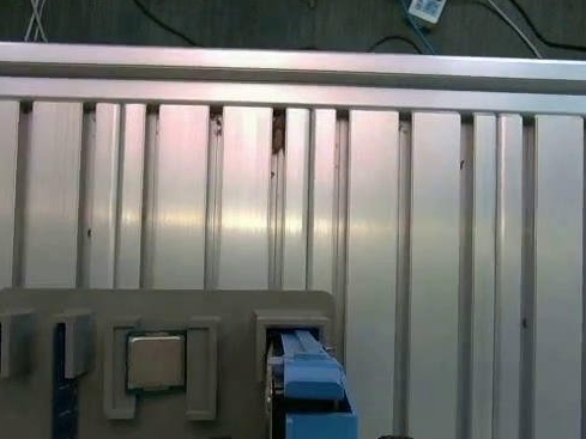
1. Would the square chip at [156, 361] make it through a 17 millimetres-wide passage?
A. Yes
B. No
B
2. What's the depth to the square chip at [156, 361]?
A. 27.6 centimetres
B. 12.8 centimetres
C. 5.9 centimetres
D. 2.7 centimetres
A
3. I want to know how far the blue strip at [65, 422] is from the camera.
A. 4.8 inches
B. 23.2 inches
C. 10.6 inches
C
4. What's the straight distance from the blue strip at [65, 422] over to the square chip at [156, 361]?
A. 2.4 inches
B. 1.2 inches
A
